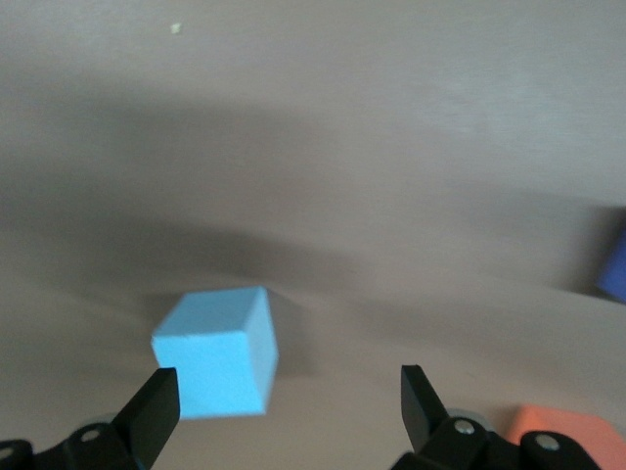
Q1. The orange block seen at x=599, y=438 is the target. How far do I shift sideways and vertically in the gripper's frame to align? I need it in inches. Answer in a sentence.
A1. The in-plane displacement from the gripper axis to the orange block seen at x=599, y=438 amounts to 9.0 in right and 4.2 in down.

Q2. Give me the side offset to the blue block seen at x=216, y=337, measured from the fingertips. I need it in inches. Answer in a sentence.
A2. Taken left-right from the claw, the blue block seen at x=216, y=337 is located 1.7 in left.

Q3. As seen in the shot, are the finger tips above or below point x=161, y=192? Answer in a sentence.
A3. The finger tips appear below point x=161, y=192 in the shot.

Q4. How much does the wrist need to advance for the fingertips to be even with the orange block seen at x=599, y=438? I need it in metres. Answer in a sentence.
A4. The fingertips would draw level with the orange block seen at x=599, y=438 after a forward move of 0.108 m.

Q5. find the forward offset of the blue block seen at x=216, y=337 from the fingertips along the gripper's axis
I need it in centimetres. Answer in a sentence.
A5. Counting only the direction the gripper points, the blue block seen at x=216, y=337 is ahead of the jaw tips by 5.0 cm.

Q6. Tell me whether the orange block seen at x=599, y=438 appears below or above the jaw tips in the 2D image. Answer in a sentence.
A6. The orange block seen at x=599, y=438 appears below the jaw tips in the 2D image.

